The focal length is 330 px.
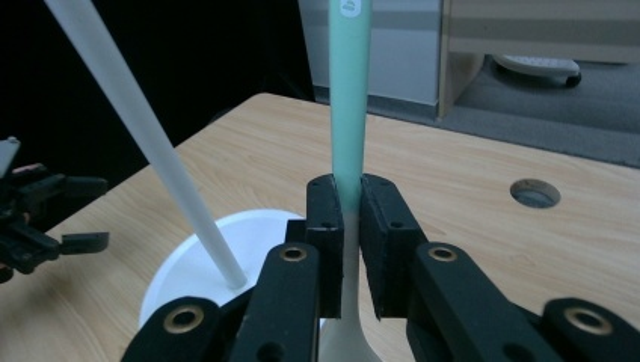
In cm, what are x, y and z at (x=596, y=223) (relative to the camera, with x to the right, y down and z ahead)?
(28.2, 4.4, 33.0)

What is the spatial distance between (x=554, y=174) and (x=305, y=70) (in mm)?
1370

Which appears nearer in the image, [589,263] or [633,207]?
[589,263]

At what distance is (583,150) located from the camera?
4.104 ft

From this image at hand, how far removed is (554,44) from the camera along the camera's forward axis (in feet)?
3.75

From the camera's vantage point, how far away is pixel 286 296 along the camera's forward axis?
0.189ft

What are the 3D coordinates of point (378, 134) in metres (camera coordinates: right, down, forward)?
(0.093, -0.072, 0.518)

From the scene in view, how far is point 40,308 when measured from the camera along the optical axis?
0.37 meters

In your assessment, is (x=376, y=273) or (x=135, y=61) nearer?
(x=376, y=273)

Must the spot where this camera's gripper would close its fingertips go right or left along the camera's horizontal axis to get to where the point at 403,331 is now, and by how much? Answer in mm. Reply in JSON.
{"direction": "right", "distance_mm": 65}

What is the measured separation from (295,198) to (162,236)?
18.1 centimetres

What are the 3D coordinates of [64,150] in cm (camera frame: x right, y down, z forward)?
(-102.4, -12.3, 130.6)

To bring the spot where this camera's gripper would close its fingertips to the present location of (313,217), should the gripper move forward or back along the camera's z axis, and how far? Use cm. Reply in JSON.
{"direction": "back", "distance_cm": 3.2}

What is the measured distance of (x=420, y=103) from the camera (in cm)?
155.9

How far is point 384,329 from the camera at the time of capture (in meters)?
0.29

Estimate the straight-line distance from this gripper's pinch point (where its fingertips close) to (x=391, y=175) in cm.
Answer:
34.1

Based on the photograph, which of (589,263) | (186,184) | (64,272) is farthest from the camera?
(64,272)

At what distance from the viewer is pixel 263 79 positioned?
1.56 meters

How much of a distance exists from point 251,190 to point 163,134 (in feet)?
0.81

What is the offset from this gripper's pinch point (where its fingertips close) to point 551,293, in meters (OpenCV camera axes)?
(0.196, 0.093, 0.174)

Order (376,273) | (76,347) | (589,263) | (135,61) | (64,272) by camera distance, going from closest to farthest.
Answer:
(376,273)
(589,263)
(76,347)
(64,272)
(135,61)

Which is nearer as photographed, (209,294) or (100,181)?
(209,294)

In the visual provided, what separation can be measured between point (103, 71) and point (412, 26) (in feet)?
4.59

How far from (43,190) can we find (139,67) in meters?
1.26

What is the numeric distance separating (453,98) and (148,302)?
1614 mm

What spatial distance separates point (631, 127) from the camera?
1298mm

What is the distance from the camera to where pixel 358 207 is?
0.11 m
